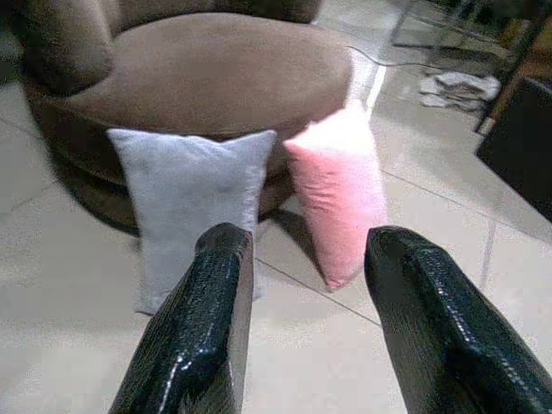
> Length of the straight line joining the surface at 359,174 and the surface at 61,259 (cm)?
About 71.1 centimeters.
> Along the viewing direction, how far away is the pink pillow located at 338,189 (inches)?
The depth is 32.8 inches.
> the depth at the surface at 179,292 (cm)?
Maybe 6.6 centimeters.
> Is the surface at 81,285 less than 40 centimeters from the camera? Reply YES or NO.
NO
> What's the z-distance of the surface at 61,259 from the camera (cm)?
It's about 89.1 centimeters away.
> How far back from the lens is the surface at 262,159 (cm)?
The depth is 68.5 centimeters.
